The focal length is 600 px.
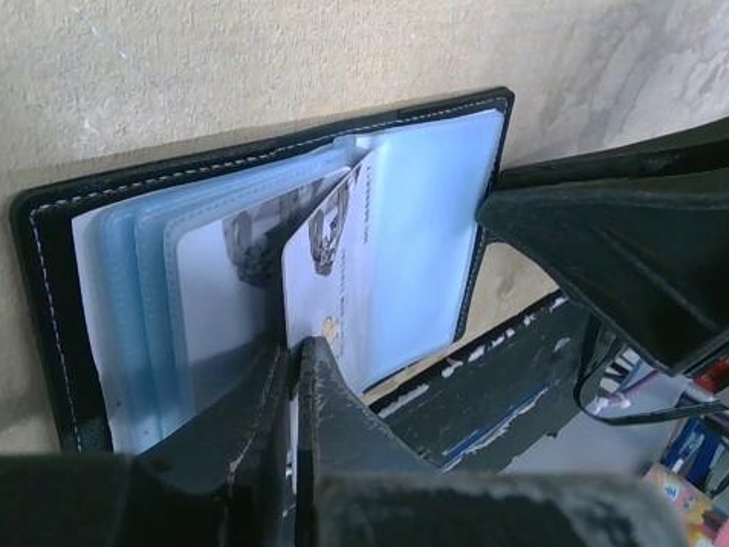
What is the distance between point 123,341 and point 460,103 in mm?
118

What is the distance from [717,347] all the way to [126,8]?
181mm

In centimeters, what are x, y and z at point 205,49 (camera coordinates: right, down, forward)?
(-3.3, -4.6, 11.8)

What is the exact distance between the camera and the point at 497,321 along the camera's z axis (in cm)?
28.3

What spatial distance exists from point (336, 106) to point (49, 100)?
0.231ft

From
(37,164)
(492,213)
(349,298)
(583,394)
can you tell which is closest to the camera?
(37,164)

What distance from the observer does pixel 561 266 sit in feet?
0.670

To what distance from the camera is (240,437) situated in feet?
0.275

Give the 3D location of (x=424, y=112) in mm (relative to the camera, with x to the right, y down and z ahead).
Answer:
(17, -46, 170)

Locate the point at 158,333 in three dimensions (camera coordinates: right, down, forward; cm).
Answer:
(-4.6, 1.3, 13.0)

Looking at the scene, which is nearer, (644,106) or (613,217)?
(613,217)

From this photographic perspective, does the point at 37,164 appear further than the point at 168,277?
No

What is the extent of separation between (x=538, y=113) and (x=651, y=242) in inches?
2.68

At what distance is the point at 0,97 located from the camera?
9.6 centimetres

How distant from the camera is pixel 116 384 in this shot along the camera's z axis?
0.130 m

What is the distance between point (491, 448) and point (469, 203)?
0.582 ft

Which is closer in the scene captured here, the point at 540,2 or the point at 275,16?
the point at 275,16

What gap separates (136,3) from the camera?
104 mm

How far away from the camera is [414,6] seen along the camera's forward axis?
15.4 centimetres

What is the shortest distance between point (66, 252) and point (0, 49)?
0.123 ft

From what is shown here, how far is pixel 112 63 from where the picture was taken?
0.106 m

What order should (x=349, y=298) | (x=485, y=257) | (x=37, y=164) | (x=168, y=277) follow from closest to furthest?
1. (x=37, y=164)
2. (x=168, y=277)
3. (x=349, y=298)
4. (x=485, y=257)

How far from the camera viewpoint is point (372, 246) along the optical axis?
177 mm
